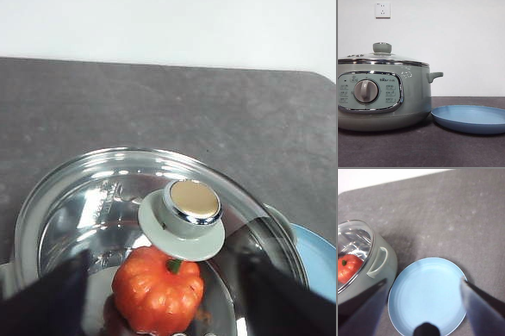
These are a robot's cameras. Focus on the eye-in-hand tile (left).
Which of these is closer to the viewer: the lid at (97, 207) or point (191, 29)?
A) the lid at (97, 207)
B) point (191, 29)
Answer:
A
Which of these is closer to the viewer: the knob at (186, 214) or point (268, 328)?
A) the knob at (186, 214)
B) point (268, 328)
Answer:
B
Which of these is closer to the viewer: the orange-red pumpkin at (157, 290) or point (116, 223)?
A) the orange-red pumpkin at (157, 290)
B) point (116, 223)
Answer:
A
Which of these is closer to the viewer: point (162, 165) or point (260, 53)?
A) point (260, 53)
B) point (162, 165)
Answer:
B
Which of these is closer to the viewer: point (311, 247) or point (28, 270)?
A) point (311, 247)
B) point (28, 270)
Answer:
B
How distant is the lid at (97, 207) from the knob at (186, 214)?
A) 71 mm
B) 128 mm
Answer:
B
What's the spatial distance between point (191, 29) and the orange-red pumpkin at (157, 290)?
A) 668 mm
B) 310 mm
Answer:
A
